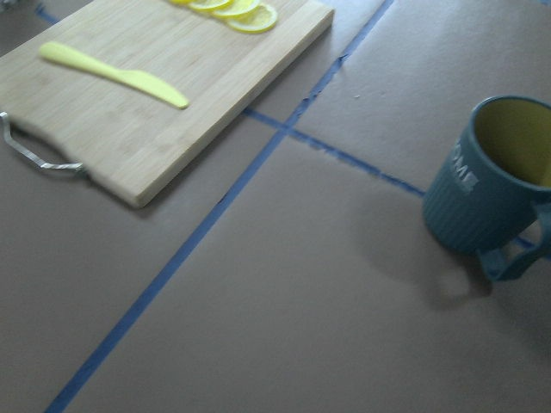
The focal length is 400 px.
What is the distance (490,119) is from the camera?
0.314 meters

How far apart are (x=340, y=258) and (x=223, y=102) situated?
19.1 cm

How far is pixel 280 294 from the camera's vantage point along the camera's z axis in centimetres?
30.5

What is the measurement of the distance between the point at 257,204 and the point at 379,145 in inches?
5.43

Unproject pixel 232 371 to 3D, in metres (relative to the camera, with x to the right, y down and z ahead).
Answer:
(-0.029, 0.110, 0.272)

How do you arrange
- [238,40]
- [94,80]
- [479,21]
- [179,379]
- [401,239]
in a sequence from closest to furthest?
1. [179,379]
2. [401,239]
3. [94,80]
4. [238,40]
5. [479,21]

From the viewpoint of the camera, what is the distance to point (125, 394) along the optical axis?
0.259 metres

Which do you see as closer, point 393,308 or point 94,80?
point 393,308

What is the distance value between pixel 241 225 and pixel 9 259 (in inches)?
7.20

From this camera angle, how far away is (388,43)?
0.482 m

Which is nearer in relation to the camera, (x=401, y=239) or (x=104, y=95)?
(x=401, y=239)

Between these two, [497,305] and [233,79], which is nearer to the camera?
[497,305]

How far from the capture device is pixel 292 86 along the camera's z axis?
435 mm

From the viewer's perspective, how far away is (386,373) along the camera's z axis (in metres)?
0.279

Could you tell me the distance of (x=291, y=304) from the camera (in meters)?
0.302

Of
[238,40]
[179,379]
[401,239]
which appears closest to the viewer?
[179,379]

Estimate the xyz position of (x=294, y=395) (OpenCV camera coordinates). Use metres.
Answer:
(0.012, 0.125, 0.268)

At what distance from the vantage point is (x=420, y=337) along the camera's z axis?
0.966 feet

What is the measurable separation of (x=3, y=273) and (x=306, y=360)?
238 mm

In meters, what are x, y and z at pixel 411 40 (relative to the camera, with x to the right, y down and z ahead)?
(0.164, -0.205, 0.486)

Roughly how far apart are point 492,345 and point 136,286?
267 millimetres

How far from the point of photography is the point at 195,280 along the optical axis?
306 mm

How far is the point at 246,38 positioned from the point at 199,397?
375 millimetres
